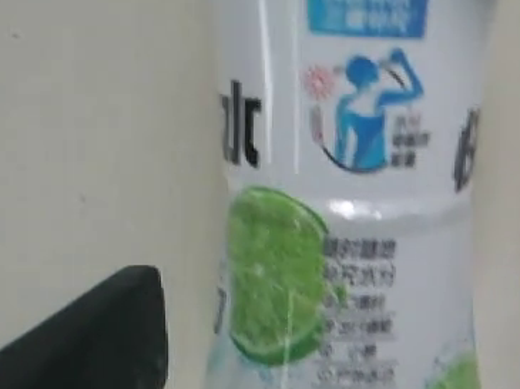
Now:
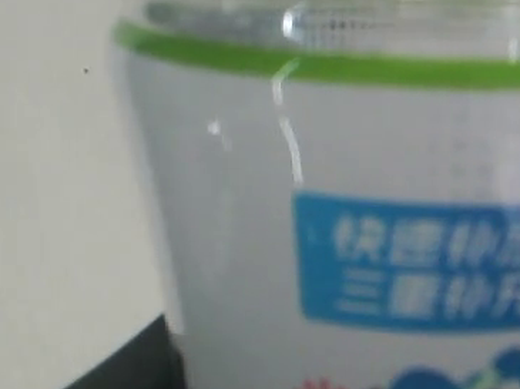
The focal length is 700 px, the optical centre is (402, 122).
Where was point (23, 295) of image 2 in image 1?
out of view
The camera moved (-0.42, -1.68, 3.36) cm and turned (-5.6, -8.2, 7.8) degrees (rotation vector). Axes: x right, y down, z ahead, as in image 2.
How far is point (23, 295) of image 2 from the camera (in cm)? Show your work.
Match in image 1: out of view, so can't triangulate
Depth ≈ 18.0 cm
